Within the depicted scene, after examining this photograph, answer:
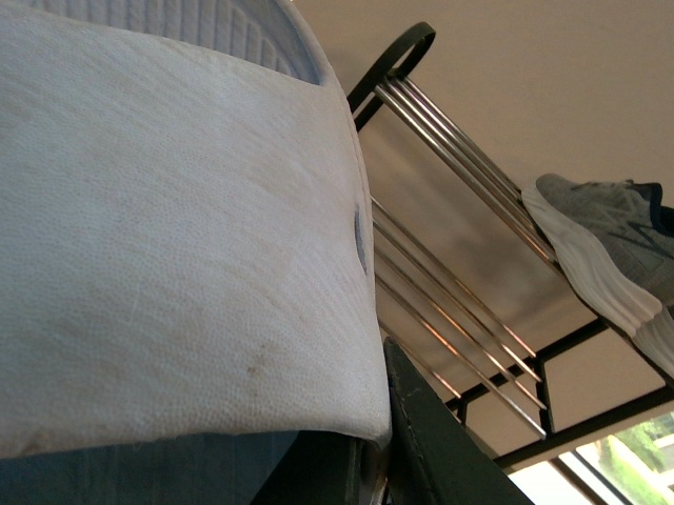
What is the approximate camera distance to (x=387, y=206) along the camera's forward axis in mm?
523

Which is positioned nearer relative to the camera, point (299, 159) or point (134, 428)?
point (134, 428)

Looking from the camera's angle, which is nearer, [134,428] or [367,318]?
[134,428]

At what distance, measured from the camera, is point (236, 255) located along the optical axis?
60mm

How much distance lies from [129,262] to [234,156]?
0.074 ft

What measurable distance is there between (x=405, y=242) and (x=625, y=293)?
0.26 metres

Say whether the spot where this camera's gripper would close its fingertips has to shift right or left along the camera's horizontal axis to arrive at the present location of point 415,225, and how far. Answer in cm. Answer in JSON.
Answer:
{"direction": "right", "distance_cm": 8.9}

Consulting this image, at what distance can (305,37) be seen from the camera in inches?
3.91

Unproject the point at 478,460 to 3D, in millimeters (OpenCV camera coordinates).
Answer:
(21, 31, 63)

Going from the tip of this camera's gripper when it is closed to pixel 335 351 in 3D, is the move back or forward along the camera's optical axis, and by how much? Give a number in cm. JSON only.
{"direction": "back", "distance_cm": 3.3}

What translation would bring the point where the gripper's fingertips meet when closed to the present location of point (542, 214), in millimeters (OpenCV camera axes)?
(176, -61, 273)

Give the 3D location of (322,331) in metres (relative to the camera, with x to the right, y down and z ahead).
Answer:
(-0.002, 0.012, 0.066)

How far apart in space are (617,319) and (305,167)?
33.1cm

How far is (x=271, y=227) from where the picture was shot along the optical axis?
64 millimetres

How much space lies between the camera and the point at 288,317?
0.204 ft

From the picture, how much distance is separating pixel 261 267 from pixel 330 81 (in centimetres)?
5.7

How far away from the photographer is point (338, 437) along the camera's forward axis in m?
0.06

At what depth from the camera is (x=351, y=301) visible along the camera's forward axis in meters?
0.07

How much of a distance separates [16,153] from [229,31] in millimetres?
63

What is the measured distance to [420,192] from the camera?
1.644ft

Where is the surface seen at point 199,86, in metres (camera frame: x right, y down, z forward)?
(-0.023, -0.028, 0.068)

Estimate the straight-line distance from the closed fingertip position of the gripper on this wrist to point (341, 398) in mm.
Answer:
36

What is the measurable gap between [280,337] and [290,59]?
72 millimetres

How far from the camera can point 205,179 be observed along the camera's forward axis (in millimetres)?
62
